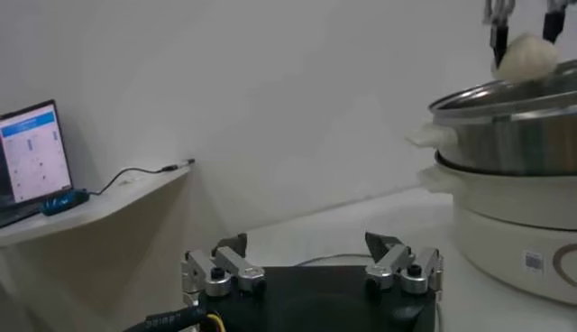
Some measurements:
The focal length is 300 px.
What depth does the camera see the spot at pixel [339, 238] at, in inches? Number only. 23.4
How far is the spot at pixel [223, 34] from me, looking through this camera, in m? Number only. 0.694
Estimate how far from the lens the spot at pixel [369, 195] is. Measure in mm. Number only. 752
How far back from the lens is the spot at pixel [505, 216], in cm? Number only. 31.2
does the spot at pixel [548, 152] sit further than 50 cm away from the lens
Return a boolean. False
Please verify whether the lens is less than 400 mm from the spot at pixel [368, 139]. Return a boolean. False
